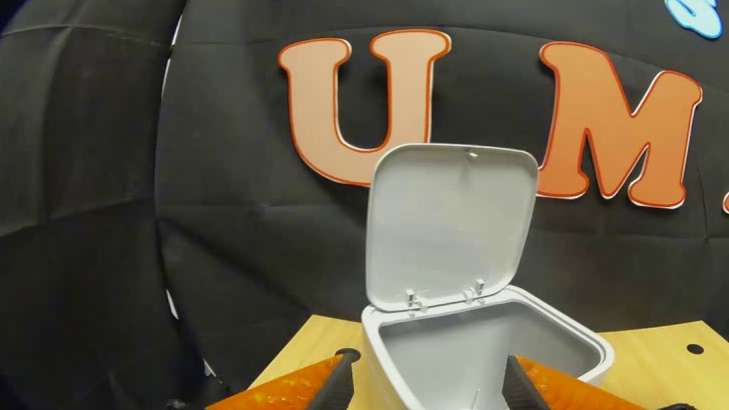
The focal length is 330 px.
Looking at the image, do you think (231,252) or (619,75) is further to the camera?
(231,252)

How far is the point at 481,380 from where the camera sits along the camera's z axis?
1.494 feet

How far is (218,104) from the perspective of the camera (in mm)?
623

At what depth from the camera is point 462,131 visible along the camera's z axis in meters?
0.530

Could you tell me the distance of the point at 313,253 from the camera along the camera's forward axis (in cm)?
72.5

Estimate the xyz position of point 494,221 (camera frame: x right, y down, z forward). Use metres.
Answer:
(0.160, 0.022, 0.373)

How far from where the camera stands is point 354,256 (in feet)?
2.335

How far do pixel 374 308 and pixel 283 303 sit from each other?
1.704 ft

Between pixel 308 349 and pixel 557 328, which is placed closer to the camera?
pixel 557 328

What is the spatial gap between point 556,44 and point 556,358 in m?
0.582

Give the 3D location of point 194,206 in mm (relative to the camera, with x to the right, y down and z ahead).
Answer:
(-399, -1, 677)

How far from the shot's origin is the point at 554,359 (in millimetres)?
313

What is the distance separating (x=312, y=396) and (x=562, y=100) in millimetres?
587

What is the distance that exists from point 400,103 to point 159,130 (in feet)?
1.804

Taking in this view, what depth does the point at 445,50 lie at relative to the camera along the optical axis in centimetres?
48.2

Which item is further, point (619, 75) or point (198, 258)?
point (198, 258)

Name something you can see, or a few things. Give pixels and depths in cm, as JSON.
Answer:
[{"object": "bin", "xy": [485, 407], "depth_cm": 44.8}]

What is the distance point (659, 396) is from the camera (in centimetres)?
32.6
